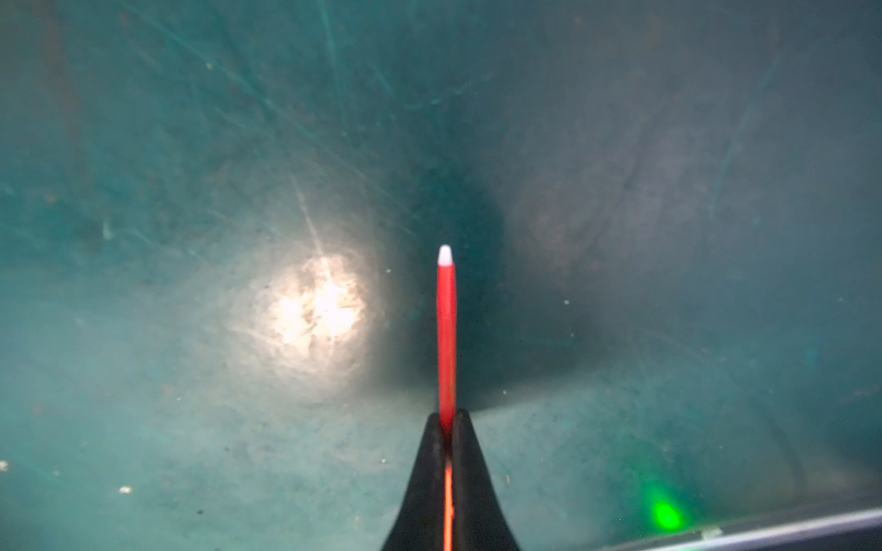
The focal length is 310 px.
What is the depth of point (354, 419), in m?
0.103
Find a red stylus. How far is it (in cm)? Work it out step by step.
Location: (445, 257)
Endpoints: (446, 245), (446, 441)
Size in the image = 441 - 245 = 196 px
Actual size ~ 5.5 cm
Depth = focal length * actual size / size in the image = 310 * 5.5 / 196 = 8.7 cm
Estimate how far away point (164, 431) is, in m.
0.103
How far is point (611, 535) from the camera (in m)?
0.131
